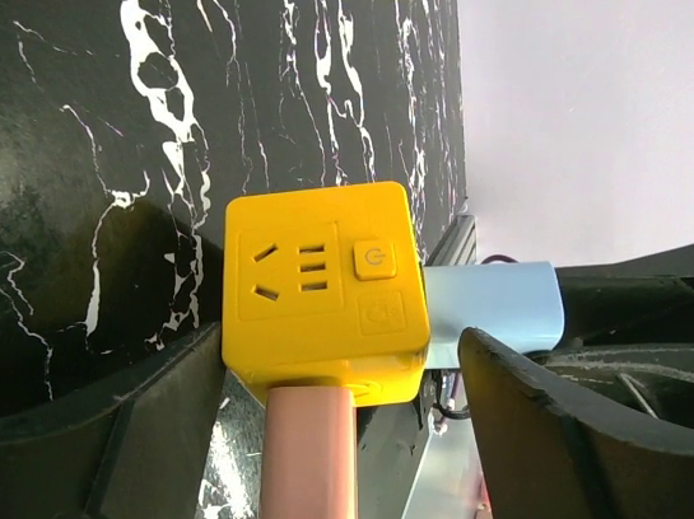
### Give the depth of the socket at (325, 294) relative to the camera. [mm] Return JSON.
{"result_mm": 142}

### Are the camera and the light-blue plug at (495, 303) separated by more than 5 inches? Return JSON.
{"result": true}

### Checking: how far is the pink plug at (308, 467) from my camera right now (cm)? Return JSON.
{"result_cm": 13.2}

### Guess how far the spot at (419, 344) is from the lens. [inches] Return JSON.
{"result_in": 5.4}

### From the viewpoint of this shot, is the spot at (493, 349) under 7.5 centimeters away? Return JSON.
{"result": false}

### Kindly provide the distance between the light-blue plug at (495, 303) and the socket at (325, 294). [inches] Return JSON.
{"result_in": 2.1}

